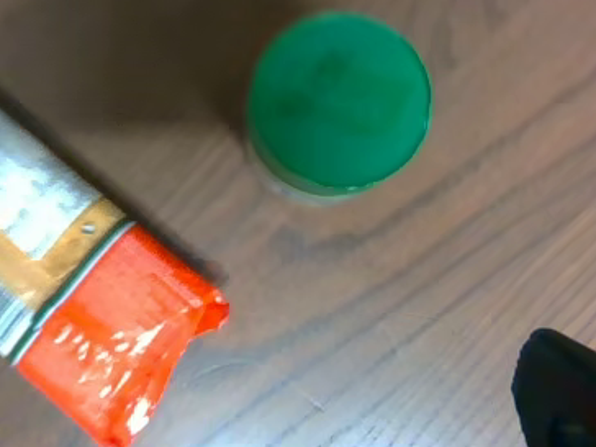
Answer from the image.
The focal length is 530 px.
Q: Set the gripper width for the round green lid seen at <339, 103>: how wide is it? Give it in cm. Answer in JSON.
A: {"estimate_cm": 6.5}
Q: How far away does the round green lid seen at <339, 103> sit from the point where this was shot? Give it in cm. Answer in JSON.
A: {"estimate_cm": 18.9}
